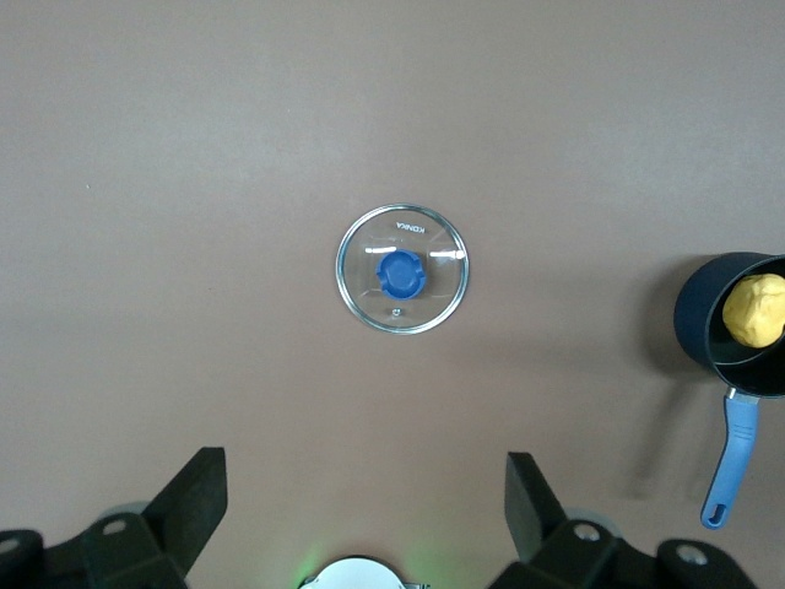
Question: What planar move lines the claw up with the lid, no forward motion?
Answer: right: 1.7 cm and up: 6.6 cm

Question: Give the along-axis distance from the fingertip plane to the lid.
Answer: 41.5 cm

